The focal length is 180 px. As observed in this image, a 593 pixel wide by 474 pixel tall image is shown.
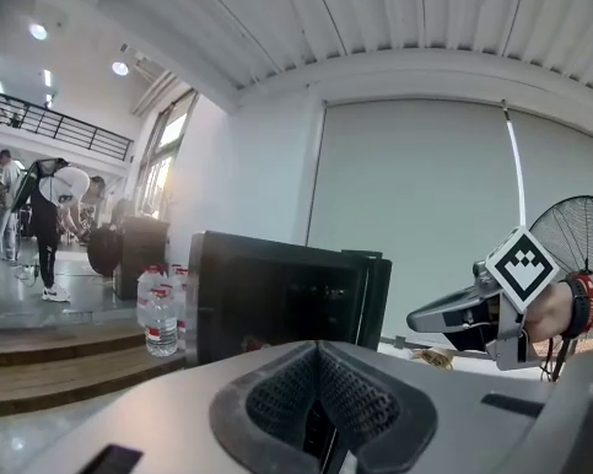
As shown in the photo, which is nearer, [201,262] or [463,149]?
[201,262]

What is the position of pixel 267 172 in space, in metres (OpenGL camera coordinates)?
(-0.295, 0.637, -1.804)

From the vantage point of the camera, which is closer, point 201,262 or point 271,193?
point 201,262

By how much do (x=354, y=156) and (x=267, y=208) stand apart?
37.79 inches

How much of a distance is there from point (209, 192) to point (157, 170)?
337.2cm

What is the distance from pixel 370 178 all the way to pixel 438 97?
116.3cm

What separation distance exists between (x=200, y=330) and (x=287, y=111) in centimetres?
217.8

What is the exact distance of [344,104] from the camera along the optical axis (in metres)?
1.790

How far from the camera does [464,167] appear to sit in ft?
3.850

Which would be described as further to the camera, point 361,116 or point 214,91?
point 214,91

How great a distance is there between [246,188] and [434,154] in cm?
182.2

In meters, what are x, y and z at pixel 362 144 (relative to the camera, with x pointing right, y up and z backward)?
(0.620, 0.905, -1.635)

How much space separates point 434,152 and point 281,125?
1498 mm

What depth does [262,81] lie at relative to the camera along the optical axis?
198.1cm

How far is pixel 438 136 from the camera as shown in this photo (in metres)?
1.301

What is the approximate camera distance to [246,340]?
58.5cm

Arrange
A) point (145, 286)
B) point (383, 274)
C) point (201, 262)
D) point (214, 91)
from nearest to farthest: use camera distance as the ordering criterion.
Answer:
point (201, 262) < point (383, 274) < point (145, 286) < point (214, 91)

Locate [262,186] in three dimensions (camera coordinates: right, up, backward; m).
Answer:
(-0.339, 0.501, -1.807)

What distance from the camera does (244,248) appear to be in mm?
295

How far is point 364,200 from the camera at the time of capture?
1.561 meters

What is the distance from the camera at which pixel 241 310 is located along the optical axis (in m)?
0.601

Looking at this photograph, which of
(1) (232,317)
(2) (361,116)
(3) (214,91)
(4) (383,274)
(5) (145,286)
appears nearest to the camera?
(4) (383,274)

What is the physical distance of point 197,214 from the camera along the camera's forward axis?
231.0cm
